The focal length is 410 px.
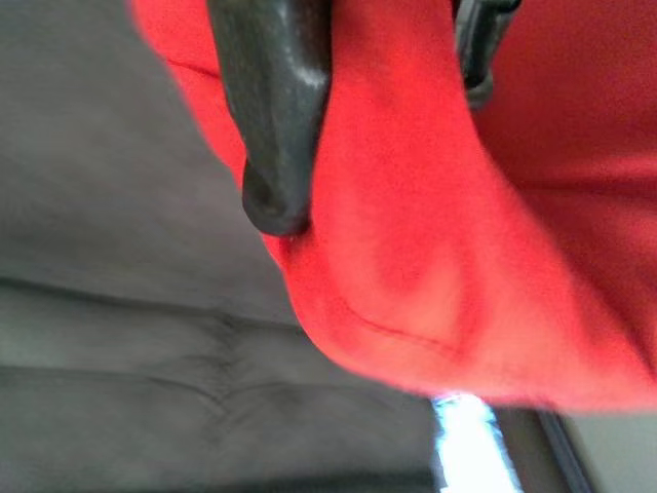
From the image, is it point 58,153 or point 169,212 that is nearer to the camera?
point 58,153

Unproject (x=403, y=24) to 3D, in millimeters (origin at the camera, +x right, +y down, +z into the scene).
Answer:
(10, -29, 53)

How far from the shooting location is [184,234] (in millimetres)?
548

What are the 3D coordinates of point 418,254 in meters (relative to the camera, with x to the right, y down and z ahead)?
(0.013, 0.002, 0.060)

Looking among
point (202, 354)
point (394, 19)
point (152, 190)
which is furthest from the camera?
point (202, 354)

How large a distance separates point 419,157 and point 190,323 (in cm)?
81.2

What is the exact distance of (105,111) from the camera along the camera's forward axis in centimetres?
39.5

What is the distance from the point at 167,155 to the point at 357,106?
1.436ft

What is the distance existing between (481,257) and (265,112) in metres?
0.04

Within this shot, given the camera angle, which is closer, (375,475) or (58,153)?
(58,153)

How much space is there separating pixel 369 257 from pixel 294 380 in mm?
874

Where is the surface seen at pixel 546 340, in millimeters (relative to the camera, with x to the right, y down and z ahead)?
(37, 16, 68)

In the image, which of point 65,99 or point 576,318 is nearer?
point 576,318

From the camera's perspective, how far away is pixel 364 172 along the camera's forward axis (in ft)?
0.19

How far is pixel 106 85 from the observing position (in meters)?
0.38

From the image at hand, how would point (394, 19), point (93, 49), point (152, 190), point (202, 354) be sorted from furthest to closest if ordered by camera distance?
point (202, 354)
point (152, 190)
point (93, 49)
point (394, 19)

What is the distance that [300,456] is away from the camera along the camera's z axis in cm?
85.1

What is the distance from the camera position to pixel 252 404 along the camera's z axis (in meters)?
0.84

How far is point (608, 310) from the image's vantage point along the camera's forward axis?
75mm

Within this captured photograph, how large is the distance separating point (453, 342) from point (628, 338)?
0.04m

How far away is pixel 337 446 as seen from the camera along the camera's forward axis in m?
0.89

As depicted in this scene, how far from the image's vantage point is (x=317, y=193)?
6.2 cm

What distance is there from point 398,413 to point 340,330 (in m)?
1.00
